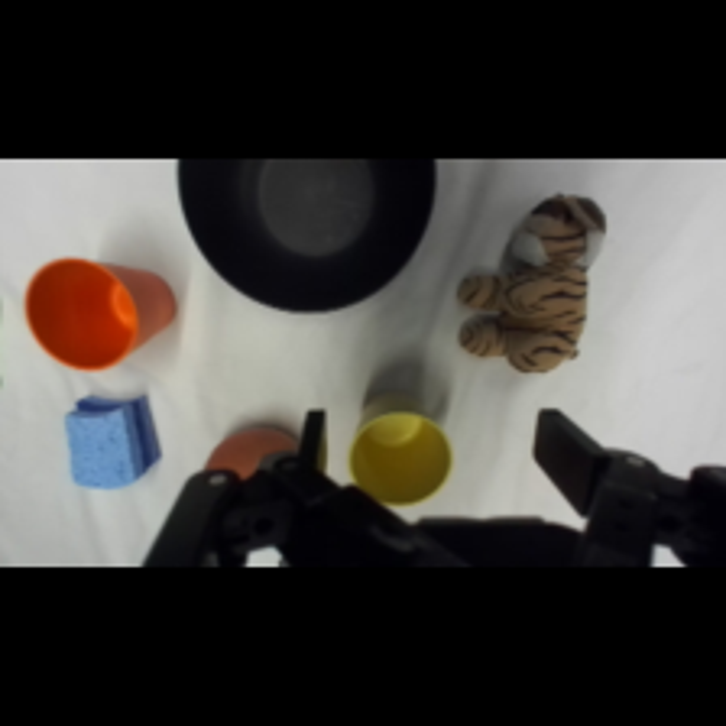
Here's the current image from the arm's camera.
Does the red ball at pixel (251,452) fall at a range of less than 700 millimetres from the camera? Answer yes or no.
yes

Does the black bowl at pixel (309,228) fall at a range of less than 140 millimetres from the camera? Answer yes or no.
no

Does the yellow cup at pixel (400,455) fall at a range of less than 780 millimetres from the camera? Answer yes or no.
yes

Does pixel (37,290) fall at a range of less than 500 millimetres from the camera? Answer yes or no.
yes

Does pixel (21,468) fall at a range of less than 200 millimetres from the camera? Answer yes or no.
no

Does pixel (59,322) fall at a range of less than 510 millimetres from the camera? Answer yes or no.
yes

